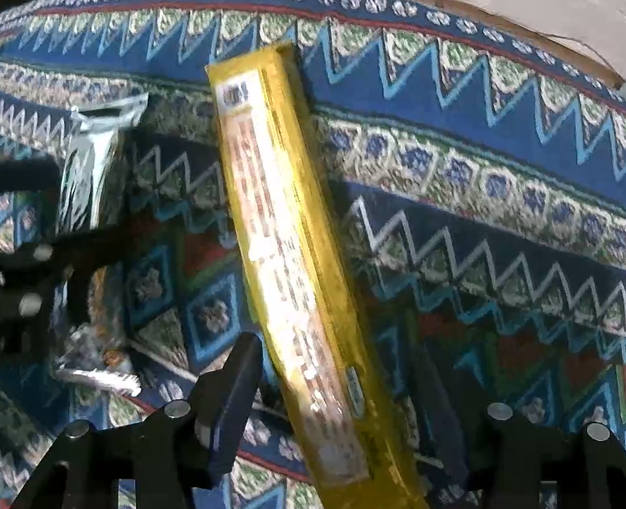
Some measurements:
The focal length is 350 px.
1. How far away does pixel (379, 403) sit from the point where this was shot?
4.0 inches.
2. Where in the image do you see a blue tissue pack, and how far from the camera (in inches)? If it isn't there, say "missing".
missing
3. Depth estimate for pixel (344, 83), please.
5.7 inches.
4. Point to a long yellow snack pack. If it isn't there, say "missing".
(293, 275)
